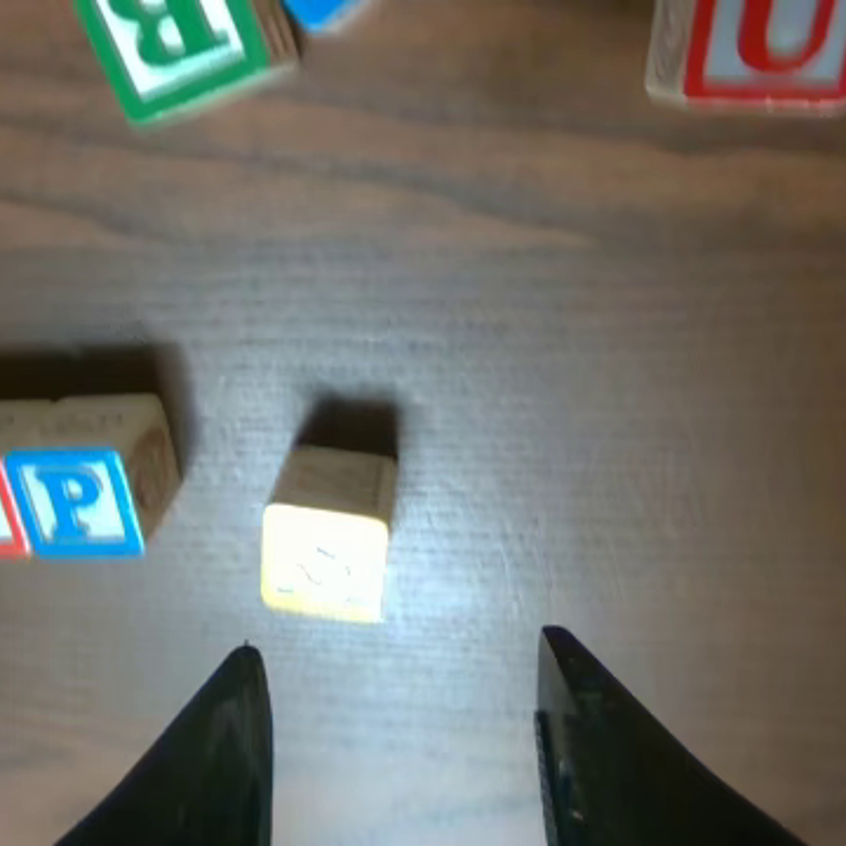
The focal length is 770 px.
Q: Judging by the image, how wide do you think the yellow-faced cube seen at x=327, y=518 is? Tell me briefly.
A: 3.0 cm or so.
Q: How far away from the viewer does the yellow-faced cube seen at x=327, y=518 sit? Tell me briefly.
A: 17.9 cm from the camera.
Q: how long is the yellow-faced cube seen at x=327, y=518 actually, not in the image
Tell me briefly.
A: Roughly 4.2 cm.
